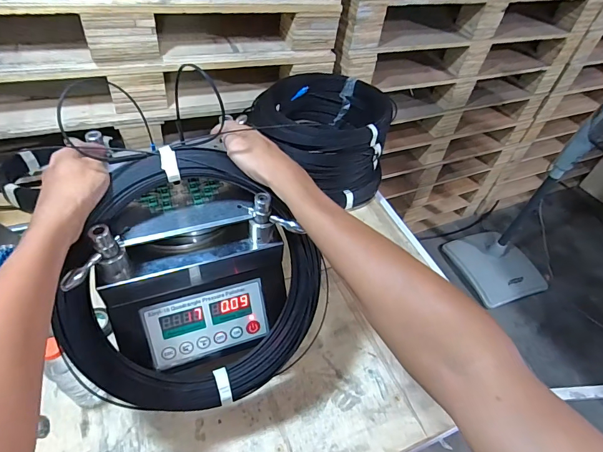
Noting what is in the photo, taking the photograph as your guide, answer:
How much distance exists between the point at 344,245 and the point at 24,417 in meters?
0.257

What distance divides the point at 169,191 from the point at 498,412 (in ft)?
1.326

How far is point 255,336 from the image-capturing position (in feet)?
1.682

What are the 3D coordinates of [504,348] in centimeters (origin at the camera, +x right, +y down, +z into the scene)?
(14.3, 8.6, 26.2)

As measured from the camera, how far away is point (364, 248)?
333 millimetres

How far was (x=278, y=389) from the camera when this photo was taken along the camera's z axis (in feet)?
1.912

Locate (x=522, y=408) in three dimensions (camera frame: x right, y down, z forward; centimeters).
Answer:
(13.8, 11.4, 23.3)

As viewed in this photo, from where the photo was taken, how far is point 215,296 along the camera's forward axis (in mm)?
482

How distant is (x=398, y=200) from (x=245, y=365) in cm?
134.9

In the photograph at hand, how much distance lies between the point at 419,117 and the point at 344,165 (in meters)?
0.615

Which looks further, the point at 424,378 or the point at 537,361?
the point at 537,361

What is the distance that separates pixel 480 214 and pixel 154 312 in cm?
198.7

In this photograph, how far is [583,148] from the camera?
123.2 cm

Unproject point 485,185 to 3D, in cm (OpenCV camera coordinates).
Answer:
(91.3, -19.9, 184.3)

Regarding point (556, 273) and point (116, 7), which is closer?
point (116, 7)

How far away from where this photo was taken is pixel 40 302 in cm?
27.5

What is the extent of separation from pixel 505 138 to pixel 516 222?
0.428 meters

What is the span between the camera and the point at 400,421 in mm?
565

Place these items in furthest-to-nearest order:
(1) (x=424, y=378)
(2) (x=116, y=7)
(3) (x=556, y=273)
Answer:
(3) (x=556, y=273)
(2) (x=116, y=7)
(1) (x=424, y=378)

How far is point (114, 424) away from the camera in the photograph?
53.0 cm

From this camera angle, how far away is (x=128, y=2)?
74.2 centimetres

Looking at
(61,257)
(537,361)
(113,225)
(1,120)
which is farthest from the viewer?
(537,361)

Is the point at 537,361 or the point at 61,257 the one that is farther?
the point at 537,361
